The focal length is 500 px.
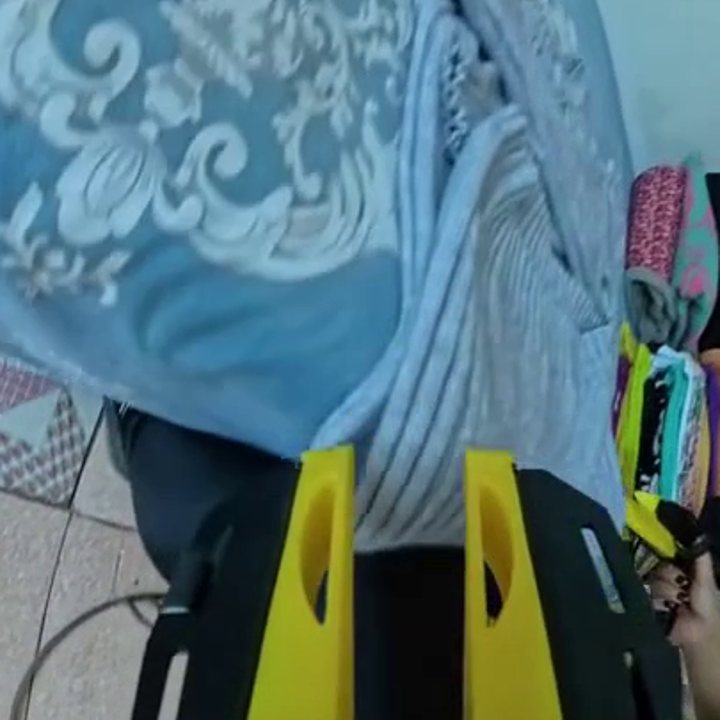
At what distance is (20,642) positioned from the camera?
577mm

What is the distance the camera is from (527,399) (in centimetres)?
38.6

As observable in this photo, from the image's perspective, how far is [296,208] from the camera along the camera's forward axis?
207 mm

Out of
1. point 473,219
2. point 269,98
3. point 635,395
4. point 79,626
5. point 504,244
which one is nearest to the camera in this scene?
point 269,98

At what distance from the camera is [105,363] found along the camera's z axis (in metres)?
0.23

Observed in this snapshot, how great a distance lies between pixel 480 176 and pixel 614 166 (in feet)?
2.96

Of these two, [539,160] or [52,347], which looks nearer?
[52,347]

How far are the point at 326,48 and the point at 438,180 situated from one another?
0.10 metres

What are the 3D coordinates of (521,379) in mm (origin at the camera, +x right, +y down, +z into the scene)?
(126, 12, 380)

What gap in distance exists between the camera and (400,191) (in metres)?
0.28

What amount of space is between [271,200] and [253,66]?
6.0cm

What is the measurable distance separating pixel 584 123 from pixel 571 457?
0.52m

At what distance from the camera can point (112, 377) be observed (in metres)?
0.25

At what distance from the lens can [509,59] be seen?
1.174ft

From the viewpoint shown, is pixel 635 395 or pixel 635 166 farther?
pixel 635 166

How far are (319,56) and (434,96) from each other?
8.9 centimetres

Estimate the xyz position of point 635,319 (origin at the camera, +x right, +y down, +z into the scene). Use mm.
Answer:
(667, -125, 1119)

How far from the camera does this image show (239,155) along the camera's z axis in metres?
0.18

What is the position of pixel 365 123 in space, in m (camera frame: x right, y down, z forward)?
(0.001, -0.129, 0.262)

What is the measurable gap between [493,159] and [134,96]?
0.22 meters

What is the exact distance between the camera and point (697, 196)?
1057 millimetres

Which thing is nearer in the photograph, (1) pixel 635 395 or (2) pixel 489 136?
(2) pixel 489 136

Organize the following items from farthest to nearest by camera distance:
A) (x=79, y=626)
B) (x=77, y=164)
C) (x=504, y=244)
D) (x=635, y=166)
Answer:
(x=635, y=166) → (x=79, y=626) → (x=504, y=244) → (x=77, y=164)
